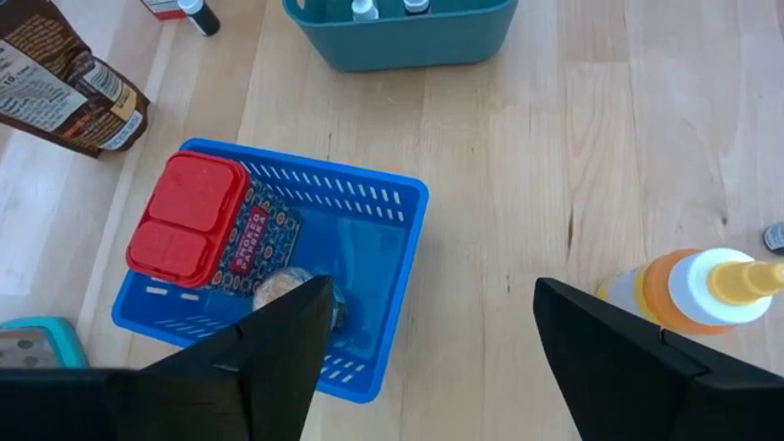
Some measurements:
the red-lidded box at pixel 213,239 width (real) (millimetres) = 62
object length the red-lidded box at pixel 213,239 (millimetres) = 88
the red-lidded box at pixel 213,239 vs the blue plastic basket at pixel 360,206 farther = blue plastic basket
